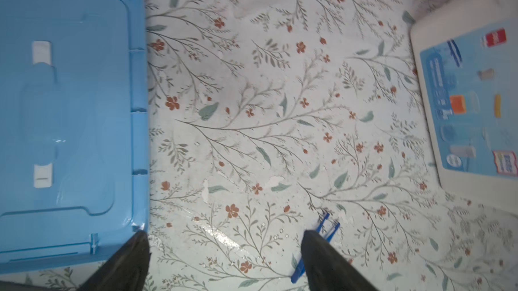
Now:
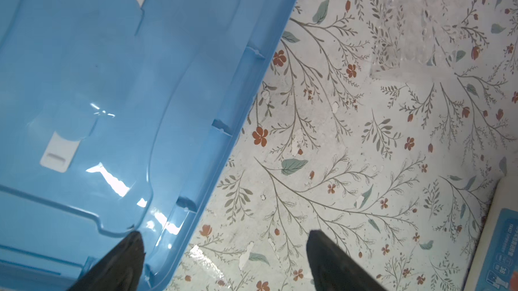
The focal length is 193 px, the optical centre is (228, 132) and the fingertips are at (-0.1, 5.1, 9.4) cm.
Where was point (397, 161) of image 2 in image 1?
[297, 66]
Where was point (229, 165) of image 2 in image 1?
[159, 134]
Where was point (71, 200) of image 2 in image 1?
[63, 202]
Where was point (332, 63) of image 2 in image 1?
[201, 26]
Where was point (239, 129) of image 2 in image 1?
[151, 106]
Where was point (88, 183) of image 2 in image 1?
[69, 186]
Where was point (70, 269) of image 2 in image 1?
[82, 247]
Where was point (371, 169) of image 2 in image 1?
[277, 83]
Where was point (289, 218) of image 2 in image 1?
[226, 149]
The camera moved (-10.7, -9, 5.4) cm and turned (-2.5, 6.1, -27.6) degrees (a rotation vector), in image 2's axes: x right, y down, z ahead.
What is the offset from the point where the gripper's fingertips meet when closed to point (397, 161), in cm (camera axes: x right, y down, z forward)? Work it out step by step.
Match in image 1: (297, 66)
Lens distortion: small
Without the rotation = (297, 66) rotated by (2.5, -6.1, 27.6) degrees = (300, 93)
Parallax in x = 300 - 397 = -97 px
Pixels from centre = 300 - 228 = 72 px
Depth = (focal length * move right - pixels from centre * move ahead) / parallax = (193 * (-10.7) - 72 * 5.4) / (-97) = (-2065.1 - 388.8) / (-97) = -2453.9 / (-97) = 25.3 cm
Right of the camera ~ 22.3 cm
Down from the camera ~ 3.6 cm
From the fingertips = (right, down, depth) - fingertips = (22.3, 3.6, 25.3) - (-0.1, 5.1, 9.4) = (22.4, -1.5, 15.9) cm
Is that point where the fingertips would close? no
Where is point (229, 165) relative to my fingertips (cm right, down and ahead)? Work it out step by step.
Match in image 1: (159, 134)
Lens distortion: small
Without the rotation = (159, 134) rotated by (2.5, -6.1, 27.6) degrees = (145, 87)
Parallax in x = 145 - 229 = -84 px
Pixels from centre = 145 - 228 = -83 px
Depth = (focal length * move right - pixels from centre * move ahead) / parallax = (193 * (-10.7) - (-83) * 5.4) / (-84) = (-2065.1 - (-448.2)) / (-84) = -1616.9 / (-84) = 19.2 cm
Right of the camera = (x - centre x) * depth / focal length = (229 - 228) * 19.2 / 193 = 0.1 cm
Down from the camera = (y - centre y) * depth / focal length = (165 - 132) * 19.2 / 193 = 3.3 cm
From the fingertips = (right, down, depth) - fingertips = (0.1, 3.3, 19.2) - (-0.1, 5.1, 9.4) = (0.2, -1.8, 9.8) cm
Is that point where the fingertips would close? no
